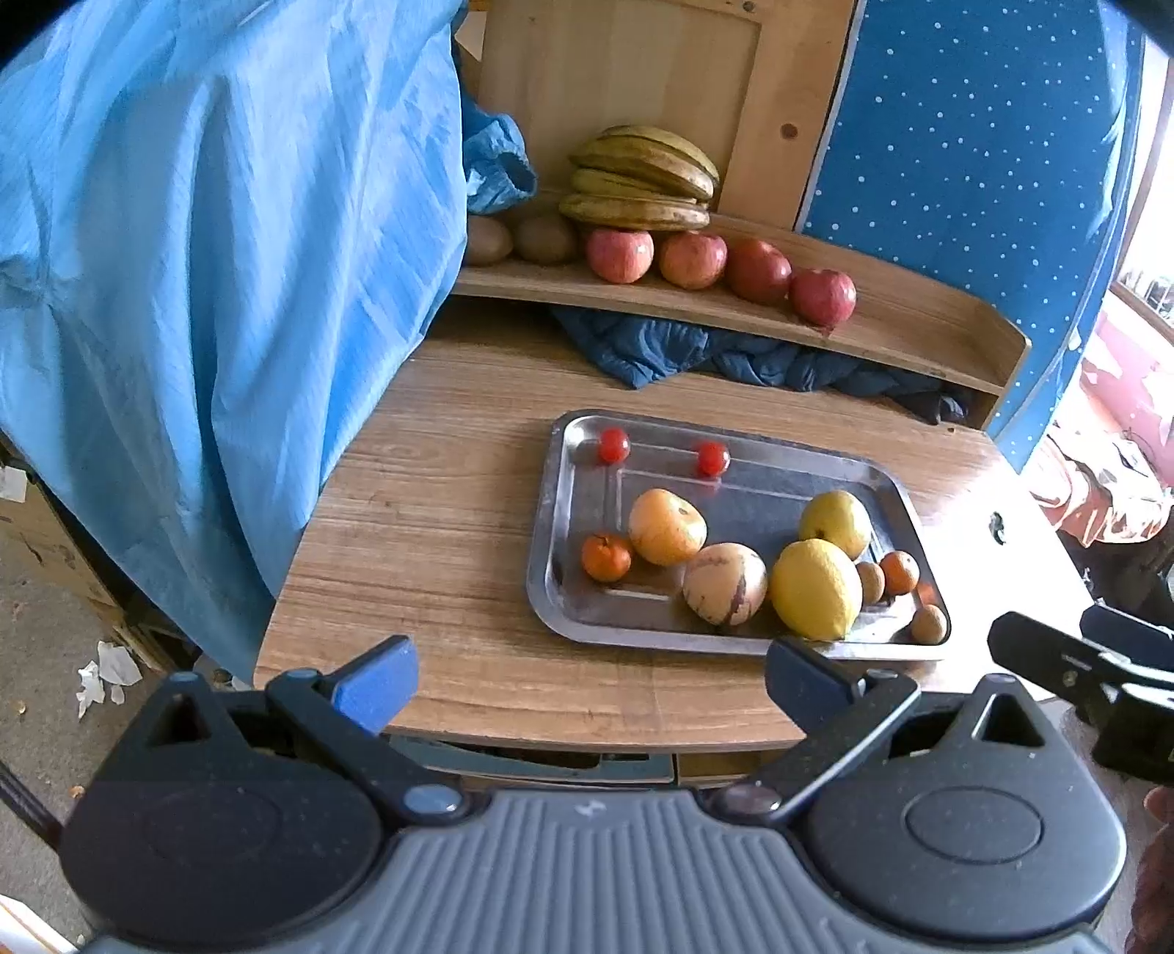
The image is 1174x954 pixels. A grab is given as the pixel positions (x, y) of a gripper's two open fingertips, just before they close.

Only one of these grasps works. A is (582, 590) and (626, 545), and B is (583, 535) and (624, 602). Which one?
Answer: B

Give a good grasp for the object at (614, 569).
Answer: [[562, 529], [649, 605]]

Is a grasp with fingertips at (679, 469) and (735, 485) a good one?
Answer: No

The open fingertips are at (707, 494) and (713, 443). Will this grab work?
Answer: No

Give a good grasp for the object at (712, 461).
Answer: [[683, 455], [737, 476]]

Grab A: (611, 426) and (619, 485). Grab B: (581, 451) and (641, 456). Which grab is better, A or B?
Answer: B

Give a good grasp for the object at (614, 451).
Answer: [[583, 448], [641, 460]]

